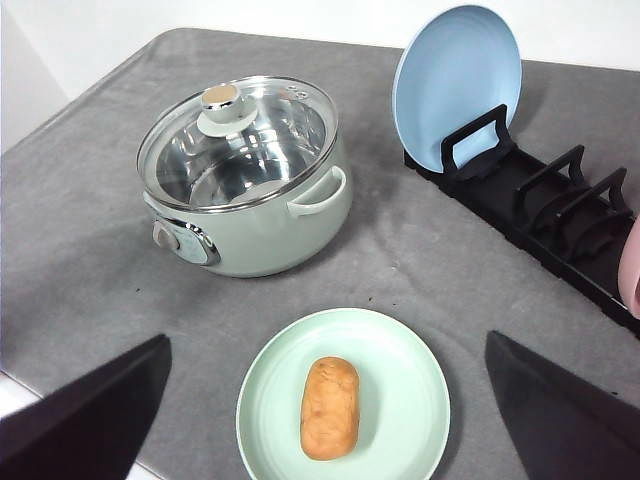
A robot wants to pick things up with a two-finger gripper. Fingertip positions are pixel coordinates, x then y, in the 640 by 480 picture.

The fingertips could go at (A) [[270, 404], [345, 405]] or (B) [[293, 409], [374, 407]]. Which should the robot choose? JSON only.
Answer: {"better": "B", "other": "finger_hits_object"}

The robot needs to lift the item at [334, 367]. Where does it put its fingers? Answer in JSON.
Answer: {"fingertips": [[295, 411], [372, 408]]}

